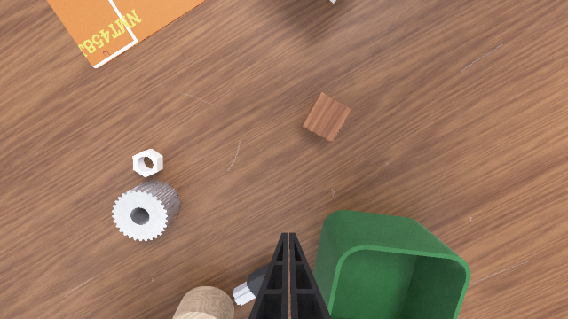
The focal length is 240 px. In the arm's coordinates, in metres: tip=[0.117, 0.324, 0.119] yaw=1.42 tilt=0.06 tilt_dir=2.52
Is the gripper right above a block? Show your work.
Block: at (326, 117)
Where the gripper would land: (285, 195)
Error right in the picture ≈ 0.026 m
Error up in the picture ≈ 0.057 m
Picture right, in the arm's axes = (cos(yaw), sin(yaw)) = (cos(1.42), sin(1.42)) = (0.150, 0.989)
Picture up, in the arm's axes = (-sin(yaw), cos(yaw)) = (-0.989, 0.150)
Move = error right × picture right + error up × picture up = 0.026 × (0.150, 0.989) + 0.057 × (-0.989, 0.150) = (-0.052, 0.034) m
New position = tip + move = (0.117, 0.324) + (-0.052, 0.034) = (0.065, 0.358) m
Length of the move = √((-0.052)² + 0.034²) = 0.062 m
Lined up (within 0.02 m)? 0.062 ≥ 0.02, so no
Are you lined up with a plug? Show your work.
Plug: at (250, 286)
Where the gripper would land: (285, 195)
Error right in the picture ≈ -0.028 m
Error up in the picture ≈ -0.067 m
Picture right, in the arm's axes = (cos(yaw), sin(yaw)) = (cos(1.42), sin(1.42)) = (0.150, 0.989)
Picture up, in the arm's axes = (-sin(yaw), cos(yaw)) = (-0.989, 0.150)
Move = error right × picture right + error up × picture up = -0.028 × (0.150, 0.989) + (-0.067) × (-0.989, 0.150) = (0.062, -0.038) m
New position = tip + move = (0.117, 0.324) + (0.062, -0.038) = (0.179, 0.286) m
Length of the move = √(0.062² + (-0.038)²) = 0.073 m
Lined up (within 0.02 m)? 0.073 ≥ 0.02, so no
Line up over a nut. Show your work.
Nut: at (141, 165)
Where the gripper would land: (285, 195)
Error right in the picture ≈ -0.099 m
Error up in the picture ≈ 0.026 m
Picture right, in the arm's axes = (cos(yaw), sin(yaw)) = (cos(1.42), sin(1.42)) = (0.150, 0.989)
Picture up, in the arm's axes = (-sin(yaw), cos(yaw)) = (-0.989, 0.150)
Move = error right × picture right + error up × picture up = -0.099 × (0.150, 0.989) + 0.026 × (-0.989, 0.150) = (-0.041, -0.094) m
New position = tip + move = (0.117, 0.324) + (-0.041, -0.094) = (0.076, 0.230) m
Length of the move = √((-0.041)² + (-0.094)²) = 0.103 m
Lined up before the move (within 0.02 m)? 0.103 ≥ 0.02, so no
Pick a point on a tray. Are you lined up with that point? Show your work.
Tray: at (387, 273)
Where the gripper would land: (285, 195)
Error right in the picture ≈ 0.078 m
Error up in the picture ≈ -0.065 m
Picture right, in the arm's axes = (cos(yaw), sin(yaw)) = (cos(1.42), sin(1.42)) = (0.150, 0.989)
Picture up, in the arm's axes = (-sin(yaw), cos(yaw)) = (-0.989, 0.150)
Move = error right × picture right + error up × picture up = 0.078 × (0.150, 0.989) + (-0.065) × (-0.989, 0.150) = (0.076, 0.067) m
New position = tip + move = (0.117, 0.324) + (0.076, 0.067) = (0.193, 0.391) m
Length of the move = √(0.076² + 0.067²) = 0.101 m
Lined up (within 0.02 m)? 0.101 ≥ 0.02, so no
